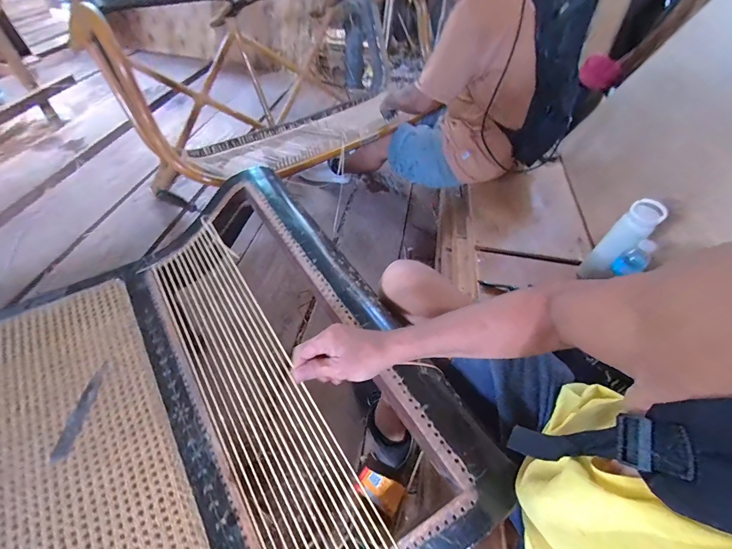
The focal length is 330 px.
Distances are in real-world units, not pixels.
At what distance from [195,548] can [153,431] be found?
181mm

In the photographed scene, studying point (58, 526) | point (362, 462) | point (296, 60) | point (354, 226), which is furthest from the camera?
point (296, 60)

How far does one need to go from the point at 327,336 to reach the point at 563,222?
87.2 cm

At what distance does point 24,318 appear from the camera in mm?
622

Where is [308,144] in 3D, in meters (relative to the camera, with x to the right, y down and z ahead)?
(-0.184, -0.416, 1.047)

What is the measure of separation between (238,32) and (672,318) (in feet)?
5.280

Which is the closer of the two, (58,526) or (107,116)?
(58,526)

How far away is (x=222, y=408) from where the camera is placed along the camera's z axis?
55.3 cm

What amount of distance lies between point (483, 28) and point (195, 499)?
1159 millimetres

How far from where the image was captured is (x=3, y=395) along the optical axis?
1.756ft

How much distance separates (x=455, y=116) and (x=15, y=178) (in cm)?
171.6

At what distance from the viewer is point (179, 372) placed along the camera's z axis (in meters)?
0.587

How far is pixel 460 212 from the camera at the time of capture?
43.90 inches

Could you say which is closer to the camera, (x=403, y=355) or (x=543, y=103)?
(x=403, y=355)

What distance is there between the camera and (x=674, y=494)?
0.545 feet

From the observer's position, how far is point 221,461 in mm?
508

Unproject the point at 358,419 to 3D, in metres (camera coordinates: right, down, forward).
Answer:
(-0.019, 0.389, 0.879)

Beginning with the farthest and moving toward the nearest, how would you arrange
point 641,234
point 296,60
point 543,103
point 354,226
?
point 296,60
point 354,226
point 543,103
point 641,234

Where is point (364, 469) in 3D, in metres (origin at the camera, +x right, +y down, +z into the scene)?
(-0.005, 0.484, 0.810)

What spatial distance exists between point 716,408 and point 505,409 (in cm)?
35.9

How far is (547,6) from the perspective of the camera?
814mm

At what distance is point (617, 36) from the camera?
1.460 m

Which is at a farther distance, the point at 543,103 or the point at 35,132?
the point at 35,132
